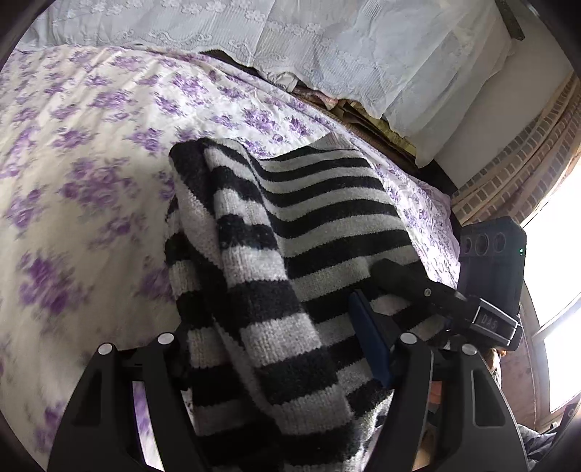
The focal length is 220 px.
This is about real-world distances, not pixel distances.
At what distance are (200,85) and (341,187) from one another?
34.8 cm

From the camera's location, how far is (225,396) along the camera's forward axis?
0.07m

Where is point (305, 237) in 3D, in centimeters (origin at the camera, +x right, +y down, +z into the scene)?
(1.2, -0.1, 15.1)

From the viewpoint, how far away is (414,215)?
1.946ft

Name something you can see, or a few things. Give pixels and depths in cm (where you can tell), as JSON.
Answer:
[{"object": "purple-flowered sheet", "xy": [73, 145]}, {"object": "pale lace-trimmed cover", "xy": [327, 44]}, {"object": "black-and-white striped knit sweater", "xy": [291, 232], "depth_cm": 15.4}]

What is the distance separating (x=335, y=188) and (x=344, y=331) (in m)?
0.11

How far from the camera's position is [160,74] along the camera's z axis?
0.867 ft

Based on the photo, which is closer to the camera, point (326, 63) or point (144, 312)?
point (144, 312)

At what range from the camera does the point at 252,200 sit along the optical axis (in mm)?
105

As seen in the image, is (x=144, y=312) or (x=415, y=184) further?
(x=415, y=184)

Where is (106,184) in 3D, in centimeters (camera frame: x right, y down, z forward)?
(-15.5, -4.6, 14.0)

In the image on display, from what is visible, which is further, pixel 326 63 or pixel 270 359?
pixel 326 63

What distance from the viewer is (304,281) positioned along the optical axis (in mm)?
129

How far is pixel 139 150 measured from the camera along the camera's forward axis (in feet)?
0.59

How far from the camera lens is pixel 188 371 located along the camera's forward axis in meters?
0.07

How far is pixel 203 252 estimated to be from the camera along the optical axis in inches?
3.38

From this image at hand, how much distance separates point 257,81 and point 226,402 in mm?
545

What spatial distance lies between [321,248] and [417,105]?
0.81m
